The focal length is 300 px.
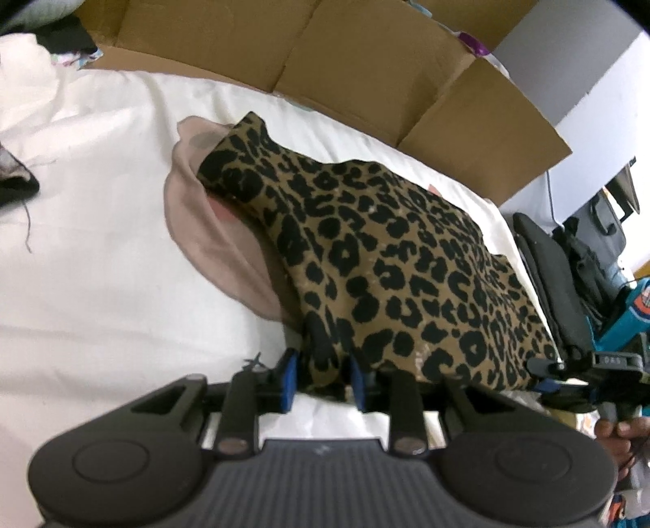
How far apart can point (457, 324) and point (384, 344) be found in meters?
0.061

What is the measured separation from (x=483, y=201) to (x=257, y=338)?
404mm

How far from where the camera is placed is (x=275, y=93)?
1.166ft

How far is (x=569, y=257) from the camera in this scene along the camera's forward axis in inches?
19.52

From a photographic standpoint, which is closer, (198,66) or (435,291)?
(435,291)

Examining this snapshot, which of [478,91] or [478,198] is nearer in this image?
[478,91]

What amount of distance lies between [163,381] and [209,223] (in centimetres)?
9.8

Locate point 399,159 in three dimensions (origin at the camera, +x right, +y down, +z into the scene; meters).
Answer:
(0.104, -0.169, 0.376)

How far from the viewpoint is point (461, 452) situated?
52 mm

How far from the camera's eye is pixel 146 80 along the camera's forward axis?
23.1cm

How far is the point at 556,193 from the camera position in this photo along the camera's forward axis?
431 millimetres

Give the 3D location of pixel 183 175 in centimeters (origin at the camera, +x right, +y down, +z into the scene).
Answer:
(-9.9, -7.7, 18.6)

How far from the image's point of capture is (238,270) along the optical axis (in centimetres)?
17.0

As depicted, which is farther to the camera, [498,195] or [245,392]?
[498,195]

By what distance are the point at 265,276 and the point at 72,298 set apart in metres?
0.114

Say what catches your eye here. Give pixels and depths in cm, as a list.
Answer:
- leopard-print garment (390,260): 18.6 cm
- pale pink cloth (219,244): 17.2 cm
- white bed sheet (102,264): 13.2 cm
- cardboard (366,73): 33.2 cm

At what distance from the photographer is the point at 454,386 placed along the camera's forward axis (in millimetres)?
81

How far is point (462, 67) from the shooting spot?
0.297 m
